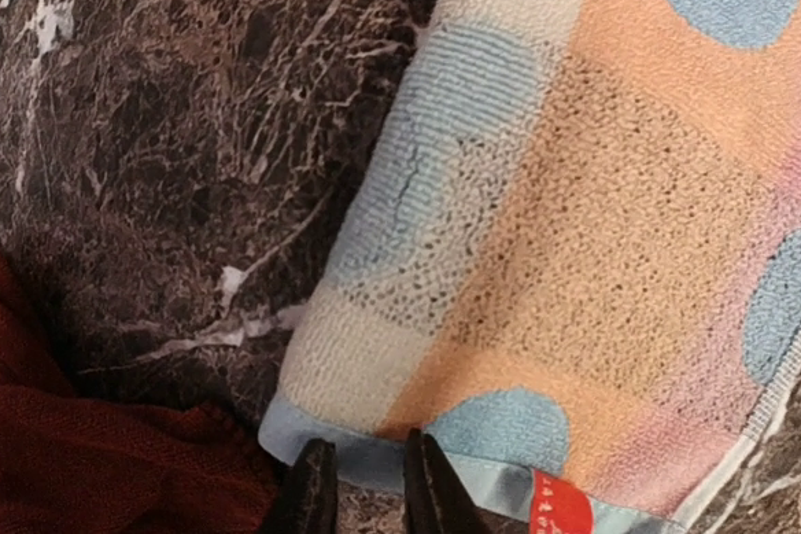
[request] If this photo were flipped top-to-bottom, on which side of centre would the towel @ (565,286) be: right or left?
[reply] right
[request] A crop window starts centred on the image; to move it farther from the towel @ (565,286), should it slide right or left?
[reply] left
